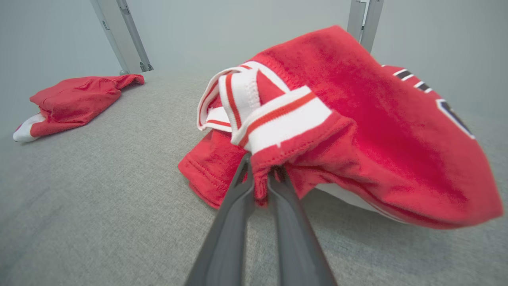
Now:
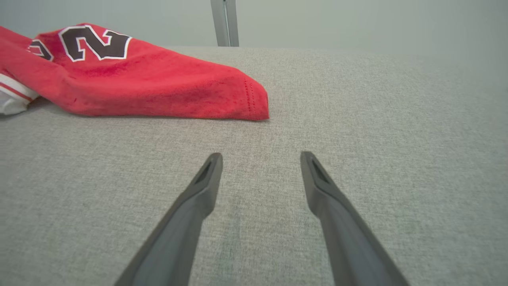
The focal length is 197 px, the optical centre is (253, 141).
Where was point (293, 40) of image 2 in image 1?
[437, 88]
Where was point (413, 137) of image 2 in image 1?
out of view
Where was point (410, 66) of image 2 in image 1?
out of view
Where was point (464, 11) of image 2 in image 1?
out of view
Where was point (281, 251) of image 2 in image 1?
out of view
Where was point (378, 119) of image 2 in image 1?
out of view
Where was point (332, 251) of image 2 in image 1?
on the gripper
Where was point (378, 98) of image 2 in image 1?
out of view
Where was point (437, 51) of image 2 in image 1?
out of view
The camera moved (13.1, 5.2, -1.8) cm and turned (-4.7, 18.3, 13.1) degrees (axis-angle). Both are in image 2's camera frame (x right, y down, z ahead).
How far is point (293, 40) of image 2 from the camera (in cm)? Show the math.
Match in image 1: (437, 88)
Lens distortion: too large to triangulate
Depth ≈ 61.8 cm
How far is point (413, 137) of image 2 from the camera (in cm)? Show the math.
Match in image 1: out of view, so can't triangulate
Depth ≈ 17.1 cm
